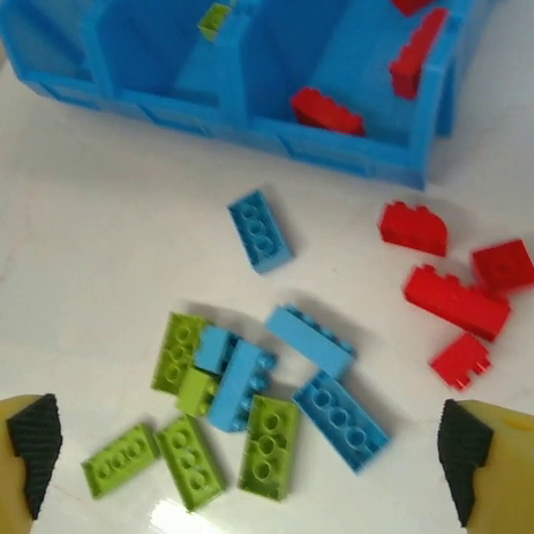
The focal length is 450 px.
Which appears later when sweeping across the photo from left to right, the red lego at 419,228 or the blue lego at 323,400? the red lego
A horizontal scan of the image sees the red lego at 419,228 before the blue lego at 323,400. At which edge, right or left, does the scan finish? left
Moving your eyes upward from the bottom of the picture, which do you hit first: the blue lego at 323,400 or the red lego at 419,228? the blue lego
